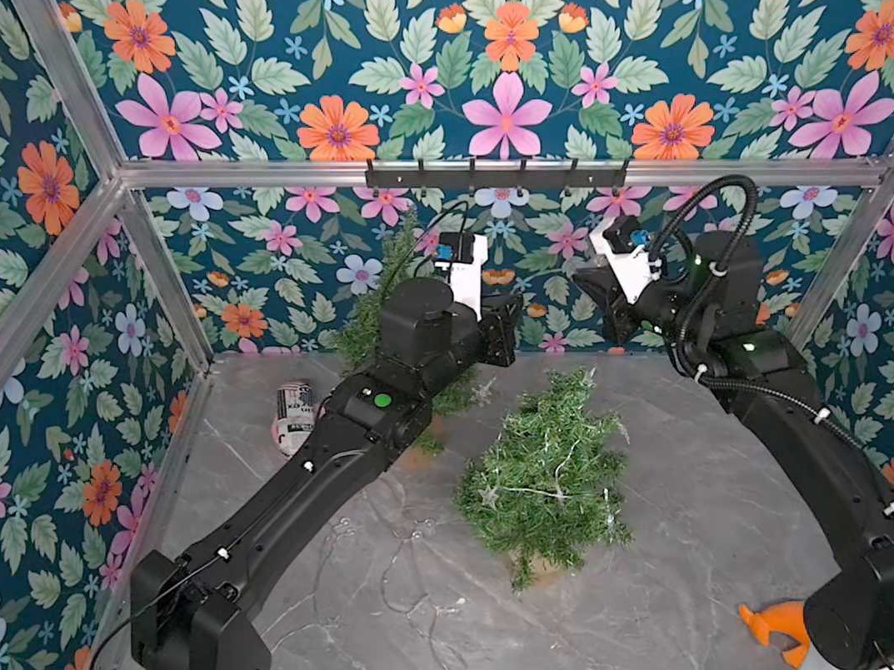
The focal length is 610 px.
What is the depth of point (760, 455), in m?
1.081
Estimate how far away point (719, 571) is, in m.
0.943
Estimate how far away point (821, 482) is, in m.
0.515
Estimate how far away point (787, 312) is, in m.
1.192
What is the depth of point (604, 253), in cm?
66.2
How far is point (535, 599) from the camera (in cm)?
91.4
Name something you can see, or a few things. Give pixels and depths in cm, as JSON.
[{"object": "black hook rail", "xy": [575, 177], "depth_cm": 93.4}]
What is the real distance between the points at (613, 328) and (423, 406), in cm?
25.9
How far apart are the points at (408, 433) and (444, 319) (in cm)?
11.1
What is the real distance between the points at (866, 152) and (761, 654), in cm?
77.3
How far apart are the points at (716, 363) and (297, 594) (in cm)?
67.7
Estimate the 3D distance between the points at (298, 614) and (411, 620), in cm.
16.7
